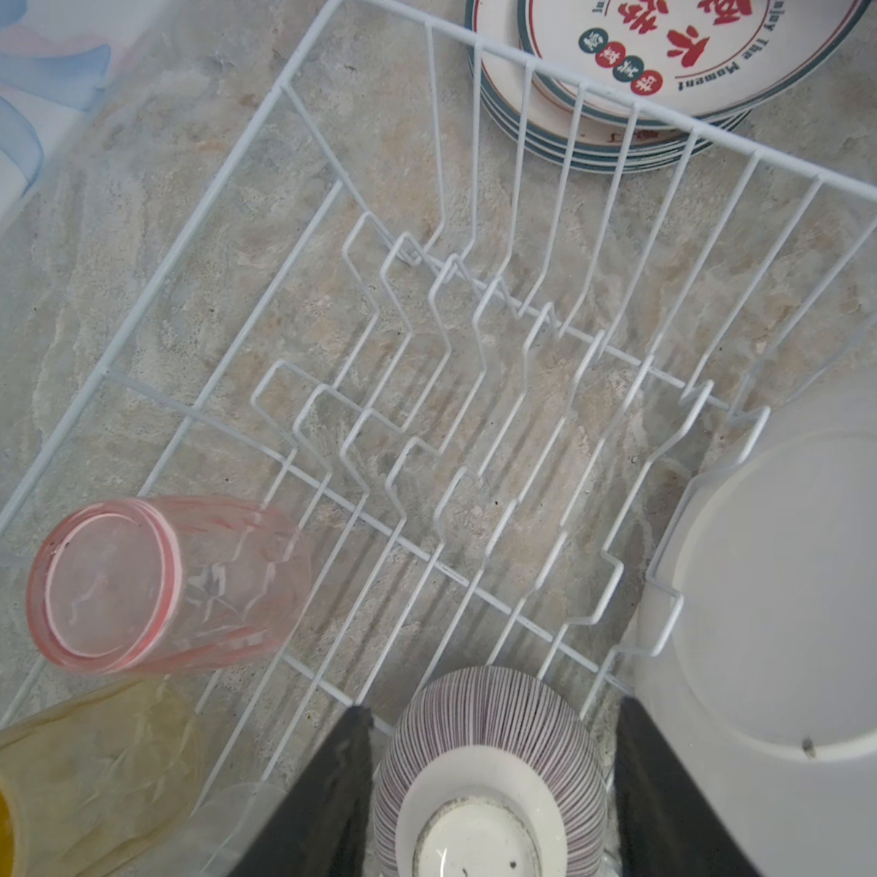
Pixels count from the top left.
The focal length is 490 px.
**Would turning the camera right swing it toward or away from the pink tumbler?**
away from

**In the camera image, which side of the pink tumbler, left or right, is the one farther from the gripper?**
left

